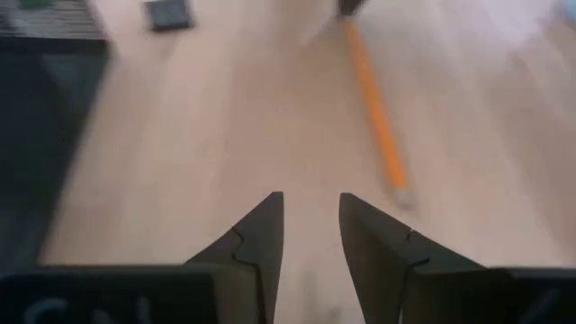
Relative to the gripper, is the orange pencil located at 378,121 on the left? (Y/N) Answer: N
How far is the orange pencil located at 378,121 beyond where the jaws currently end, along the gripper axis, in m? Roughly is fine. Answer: 0.10 m
